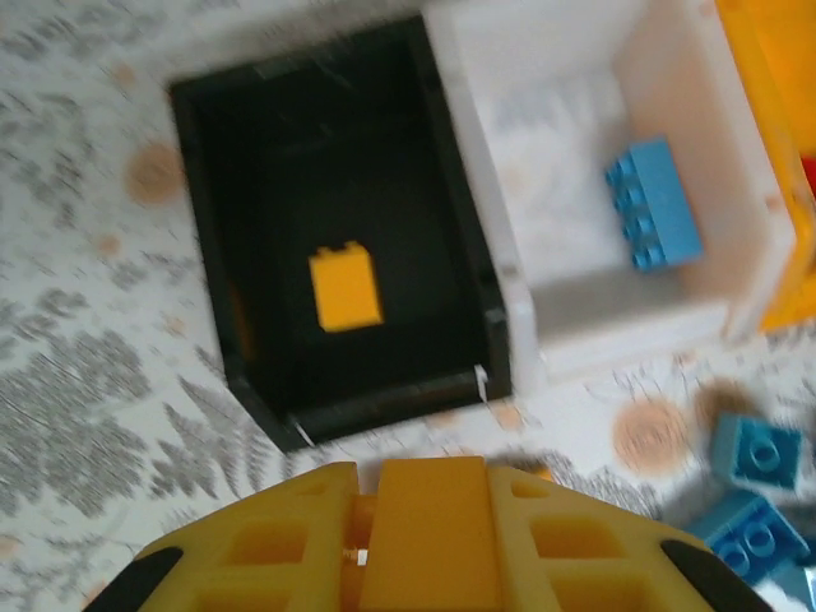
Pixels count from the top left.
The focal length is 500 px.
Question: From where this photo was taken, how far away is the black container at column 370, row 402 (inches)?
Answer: 9.2 inches.

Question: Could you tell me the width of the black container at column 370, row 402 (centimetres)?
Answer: 12.0 centimetres.

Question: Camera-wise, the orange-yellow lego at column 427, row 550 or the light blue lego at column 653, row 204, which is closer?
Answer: The orange-yellow lego.

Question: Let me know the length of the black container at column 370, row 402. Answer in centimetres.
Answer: 17.6 centimetres.

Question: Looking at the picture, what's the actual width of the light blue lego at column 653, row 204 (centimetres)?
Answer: 3.4 centimetres.

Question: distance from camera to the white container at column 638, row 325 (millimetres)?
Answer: 233 millimetres.

